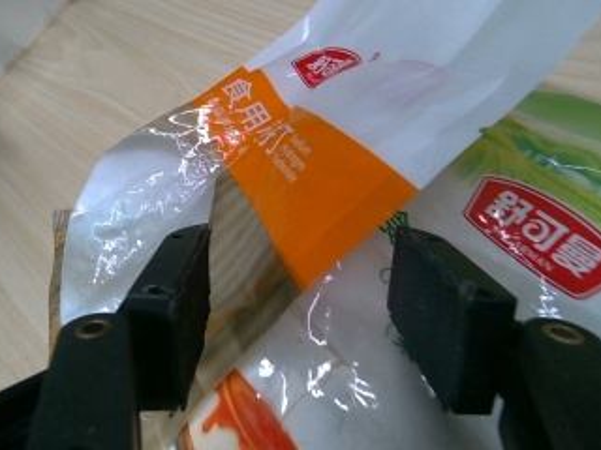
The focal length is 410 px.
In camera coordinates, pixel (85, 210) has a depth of 0.16 metres.
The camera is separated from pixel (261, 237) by 0.13 metres.
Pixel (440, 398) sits 0.08 metres from the camera.
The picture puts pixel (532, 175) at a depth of 0.13 metres.
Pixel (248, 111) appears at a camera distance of 0.18 metres.
